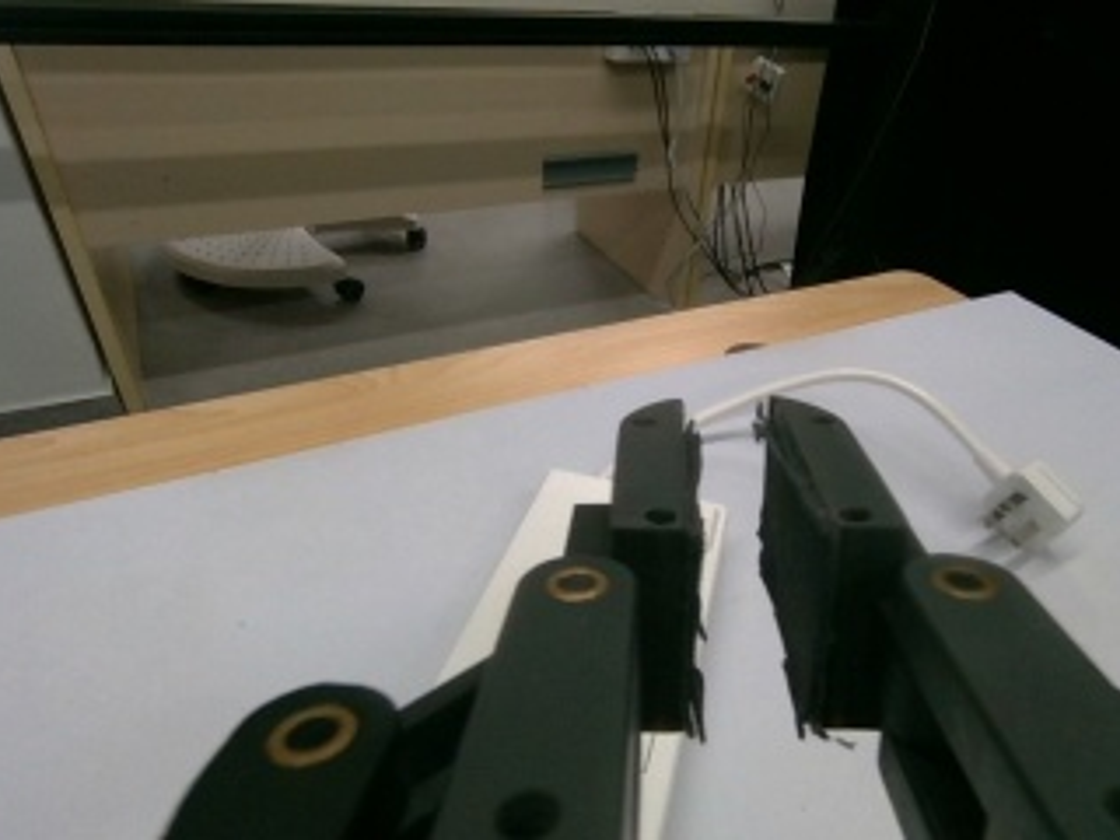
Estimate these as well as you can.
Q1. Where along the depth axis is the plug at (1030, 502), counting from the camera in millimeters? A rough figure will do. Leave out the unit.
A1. 359

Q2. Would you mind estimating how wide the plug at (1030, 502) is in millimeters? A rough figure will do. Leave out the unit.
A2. 34

